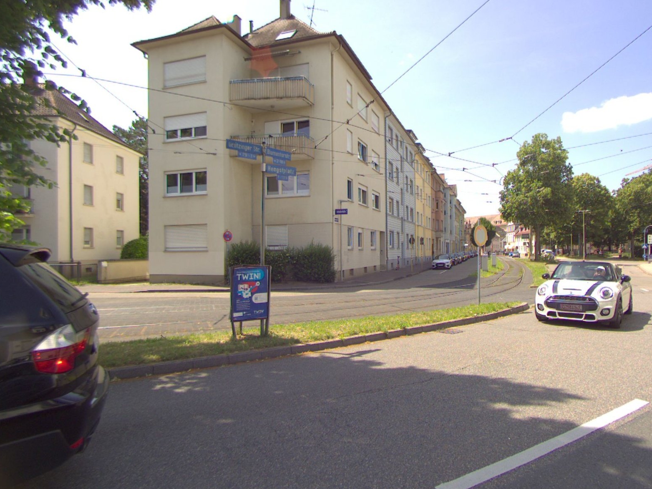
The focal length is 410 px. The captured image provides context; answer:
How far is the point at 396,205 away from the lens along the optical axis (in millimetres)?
40269

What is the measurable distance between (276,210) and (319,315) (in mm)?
14167

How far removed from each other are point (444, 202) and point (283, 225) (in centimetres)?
5964

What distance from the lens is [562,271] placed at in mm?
11071

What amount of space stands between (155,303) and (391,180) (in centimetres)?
2803

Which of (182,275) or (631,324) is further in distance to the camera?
(182,275)

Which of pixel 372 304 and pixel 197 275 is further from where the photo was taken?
pixel 197 275

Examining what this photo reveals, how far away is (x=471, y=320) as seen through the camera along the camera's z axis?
9223mm

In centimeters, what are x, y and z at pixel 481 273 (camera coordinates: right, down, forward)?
(1037, 187, 2681)

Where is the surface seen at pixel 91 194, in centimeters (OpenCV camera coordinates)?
(-1702, -349, 3118)

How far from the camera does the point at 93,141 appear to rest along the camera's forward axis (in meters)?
31.4

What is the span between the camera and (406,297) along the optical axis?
14732 millimetres

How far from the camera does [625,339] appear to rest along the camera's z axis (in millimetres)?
6893

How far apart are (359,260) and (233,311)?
2216 cm

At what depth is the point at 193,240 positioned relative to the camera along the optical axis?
77.4ft

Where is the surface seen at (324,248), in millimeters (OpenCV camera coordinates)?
(-66, 193, 23171)

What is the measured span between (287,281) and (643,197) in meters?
84.1

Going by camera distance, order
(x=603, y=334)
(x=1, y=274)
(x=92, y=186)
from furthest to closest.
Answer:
(x=92, y=186)
(x=603, y=334)
(x=1, y=274)

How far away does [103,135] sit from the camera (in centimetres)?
3223

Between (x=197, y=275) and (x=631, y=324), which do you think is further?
(x=197, y=275)

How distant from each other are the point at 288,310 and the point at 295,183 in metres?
18.6

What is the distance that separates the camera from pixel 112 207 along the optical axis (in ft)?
111

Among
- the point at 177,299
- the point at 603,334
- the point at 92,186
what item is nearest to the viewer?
the point at 603,334
